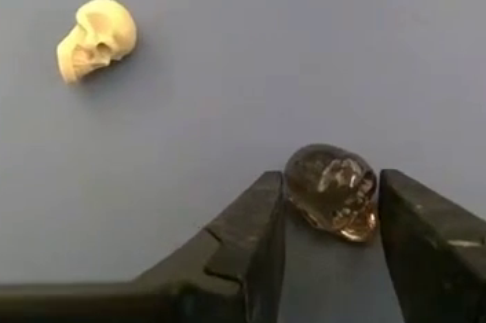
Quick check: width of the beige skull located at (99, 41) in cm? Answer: It's about 2.1cm across.
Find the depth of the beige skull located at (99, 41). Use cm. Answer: The depth is 11.7cm.
